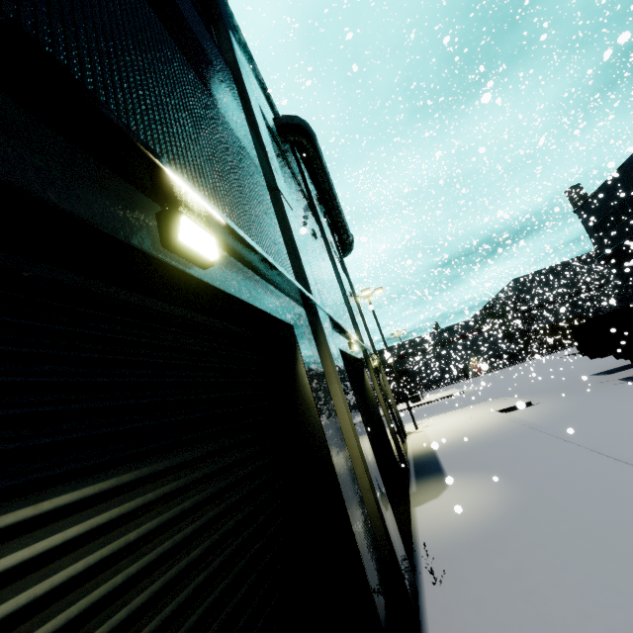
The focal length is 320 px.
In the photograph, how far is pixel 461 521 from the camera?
6.90m

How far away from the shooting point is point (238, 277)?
3.20 metres

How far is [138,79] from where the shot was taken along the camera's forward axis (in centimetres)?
265

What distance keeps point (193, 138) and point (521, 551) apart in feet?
25.3

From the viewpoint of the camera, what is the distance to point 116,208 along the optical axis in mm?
1807

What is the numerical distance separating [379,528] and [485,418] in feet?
50.1

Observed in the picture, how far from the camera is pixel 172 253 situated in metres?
2.19

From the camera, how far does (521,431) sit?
1245 cm

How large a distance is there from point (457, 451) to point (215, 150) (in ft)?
43.5

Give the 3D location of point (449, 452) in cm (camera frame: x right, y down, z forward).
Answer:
(537, 549, 1277)

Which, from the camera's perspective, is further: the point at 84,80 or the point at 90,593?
the point at 84,80

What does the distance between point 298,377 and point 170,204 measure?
271 centimetres

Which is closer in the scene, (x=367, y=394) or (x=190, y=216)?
(x=190, y=216)

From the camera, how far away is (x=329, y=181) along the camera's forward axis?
15898 mm

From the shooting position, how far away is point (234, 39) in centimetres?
816

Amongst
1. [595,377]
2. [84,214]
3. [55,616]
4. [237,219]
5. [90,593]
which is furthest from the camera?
[595,377]

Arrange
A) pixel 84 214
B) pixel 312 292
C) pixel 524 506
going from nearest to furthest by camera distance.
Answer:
1. pixel 84 214
2. pixel 312 292
3. pixel 524 506

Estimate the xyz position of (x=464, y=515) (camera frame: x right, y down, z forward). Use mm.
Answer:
(3325, 4482, 7117)

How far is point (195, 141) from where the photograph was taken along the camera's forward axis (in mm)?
3393

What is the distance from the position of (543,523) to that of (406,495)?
461 cm

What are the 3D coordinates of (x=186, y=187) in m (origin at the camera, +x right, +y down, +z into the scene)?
(-0.89, -0.89, 2.17)

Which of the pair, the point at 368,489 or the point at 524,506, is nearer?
the point at 368,489

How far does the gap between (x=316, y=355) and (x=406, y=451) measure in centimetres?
1320
